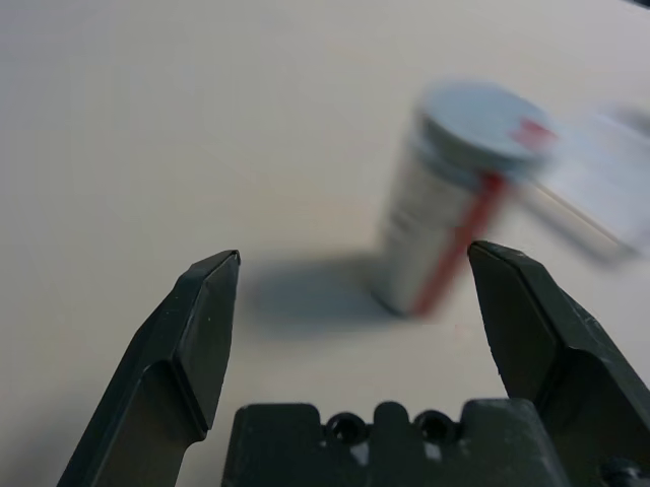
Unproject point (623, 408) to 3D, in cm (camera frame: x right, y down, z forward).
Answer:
(5.1, 2.8, 6.8)

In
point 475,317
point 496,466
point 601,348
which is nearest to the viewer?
point 496,466

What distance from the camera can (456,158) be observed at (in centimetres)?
14.6

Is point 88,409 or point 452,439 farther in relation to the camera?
point 88,409

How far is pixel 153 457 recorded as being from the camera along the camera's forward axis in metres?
0.076

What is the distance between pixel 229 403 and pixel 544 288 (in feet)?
0.494

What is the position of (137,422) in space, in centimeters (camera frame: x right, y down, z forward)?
(-3.4, 3.2, 7.2)

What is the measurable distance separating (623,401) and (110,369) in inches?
7.95

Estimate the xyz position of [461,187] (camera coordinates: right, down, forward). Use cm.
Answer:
(5.2, -2.2, 15.2)

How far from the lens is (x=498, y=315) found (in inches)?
4.10

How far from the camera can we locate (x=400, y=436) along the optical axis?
59mm

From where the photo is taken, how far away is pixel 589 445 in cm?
7.4

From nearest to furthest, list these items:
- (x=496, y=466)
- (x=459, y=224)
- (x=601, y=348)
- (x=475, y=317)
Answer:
(x=496, y=466) < (x=601, y=348) < (x=459, y=224) < (x=475, y=317)

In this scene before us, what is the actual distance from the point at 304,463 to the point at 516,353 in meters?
0.061

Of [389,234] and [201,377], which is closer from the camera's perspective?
[201,377]

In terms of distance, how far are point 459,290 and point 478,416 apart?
0.640 ft

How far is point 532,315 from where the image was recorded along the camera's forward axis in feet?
0.288

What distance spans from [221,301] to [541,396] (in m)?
0.078

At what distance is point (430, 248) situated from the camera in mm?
181

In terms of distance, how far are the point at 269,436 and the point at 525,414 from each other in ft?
0.127

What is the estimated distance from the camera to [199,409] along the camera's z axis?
0.087m

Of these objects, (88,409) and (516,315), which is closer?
(516,315)

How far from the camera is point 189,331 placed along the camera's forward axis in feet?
0.283
